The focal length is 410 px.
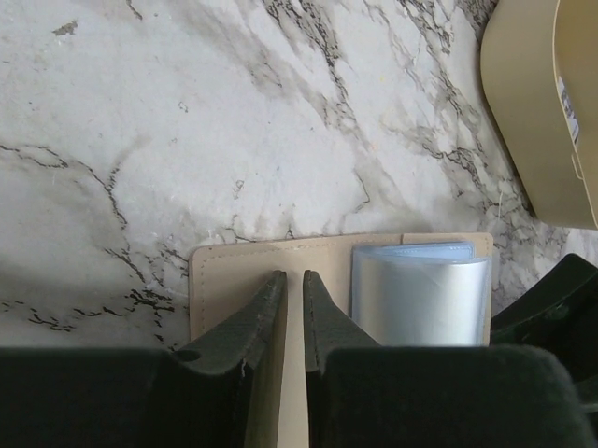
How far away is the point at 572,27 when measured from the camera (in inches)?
10.74

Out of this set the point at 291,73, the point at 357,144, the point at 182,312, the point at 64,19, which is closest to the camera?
the point at 64,19

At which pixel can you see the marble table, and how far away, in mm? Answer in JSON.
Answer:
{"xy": [100, 140], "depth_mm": 113}

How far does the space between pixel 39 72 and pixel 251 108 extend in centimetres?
6.3

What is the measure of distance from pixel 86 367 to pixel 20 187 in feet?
0.29

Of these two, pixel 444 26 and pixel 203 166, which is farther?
pixel 444 26

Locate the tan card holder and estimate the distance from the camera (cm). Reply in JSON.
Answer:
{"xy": [226, 271], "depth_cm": 14.0}

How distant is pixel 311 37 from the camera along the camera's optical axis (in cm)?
15.7

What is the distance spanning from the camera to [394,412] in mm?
30

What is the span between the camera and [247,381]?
6.3cm

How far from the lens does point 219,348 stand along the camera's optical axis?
0.08 meters

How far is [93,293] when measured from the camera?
0.12 metres

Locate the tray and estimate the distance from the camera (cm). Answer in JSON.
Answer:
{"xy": [558, 140], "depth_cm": 23.6}

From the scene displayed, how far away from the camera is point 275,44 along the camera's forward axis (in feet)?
0.48

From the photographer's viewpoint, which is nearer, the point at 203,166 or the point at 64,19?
the point at 64,19

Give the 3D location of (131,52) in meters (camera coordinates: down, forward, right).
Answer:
(-0.049, 0.116, -0.047)

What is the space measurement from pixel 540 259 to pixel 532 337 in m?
0.14

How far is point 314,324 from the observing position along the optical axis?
0.299ft

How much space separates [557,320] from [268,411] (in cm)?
19.6

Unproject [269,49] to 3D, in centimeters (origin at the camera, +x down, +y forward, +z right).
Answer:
(-6.3, 14.6, -1.0)

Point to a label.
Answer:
(570, 119)
